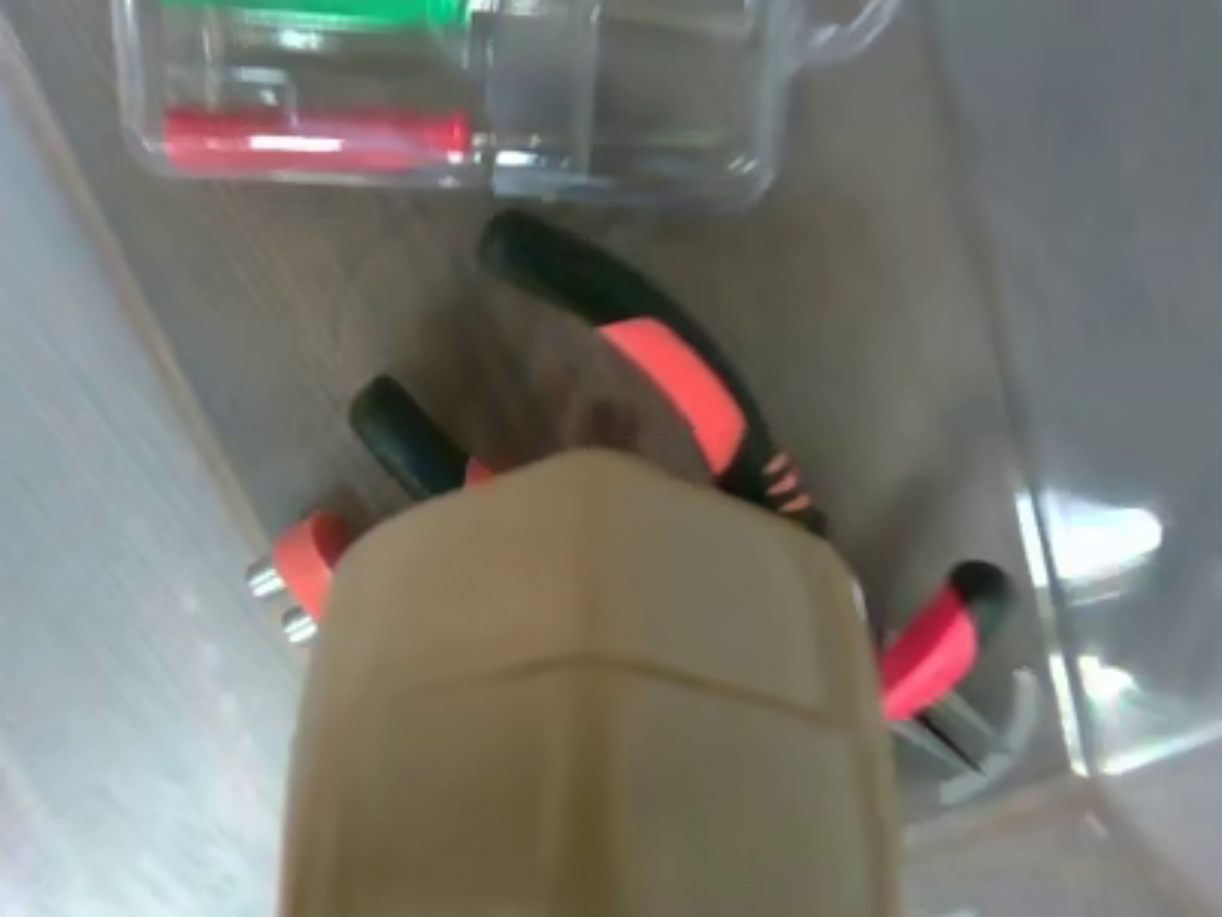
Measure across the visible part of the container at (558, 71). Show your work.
Actual span ≈ 12.8 cm
Edges: (119, 75), (790, 75)
Span in the image = 790 - 119 = 671 px
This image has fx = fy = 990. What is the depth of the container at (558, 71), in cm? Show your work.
Distance from the camera = focal length × actual span / span in the image = 990 × 12.8 / 671 = 18.9 cm
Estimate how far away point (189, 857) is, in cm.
24.7
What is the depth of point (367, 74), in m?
0.19
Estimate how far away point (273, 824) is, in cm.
24.4
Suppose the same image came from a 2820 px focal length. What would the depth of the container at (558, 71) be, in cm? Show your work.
Distance from the camera = focal length × actual span / span in the image = 2820 × 12.8 / 671 = 53.8 cm
